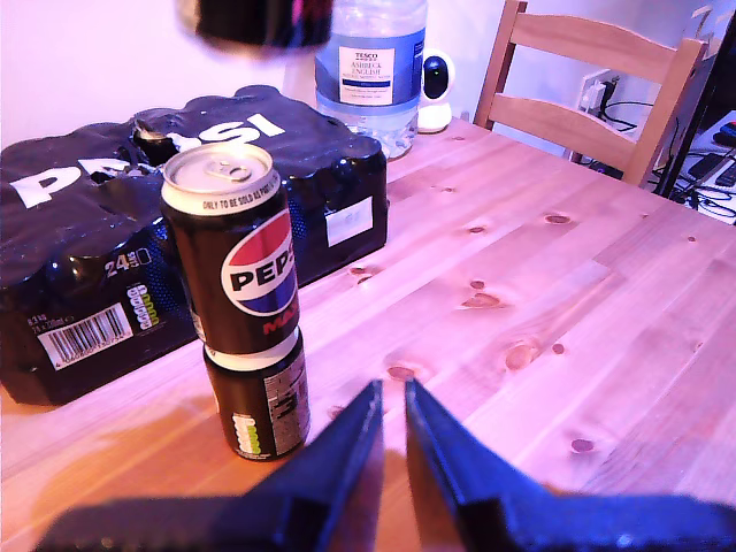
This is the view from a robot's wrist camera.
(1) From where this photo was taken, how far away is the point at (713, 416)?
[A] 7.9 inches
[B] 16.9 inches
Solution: B
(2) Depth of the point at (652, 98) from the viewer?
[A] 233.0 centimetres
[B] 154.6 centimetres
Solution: B
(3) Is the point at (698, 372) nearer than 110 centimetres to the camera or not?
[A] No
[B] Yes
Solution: B
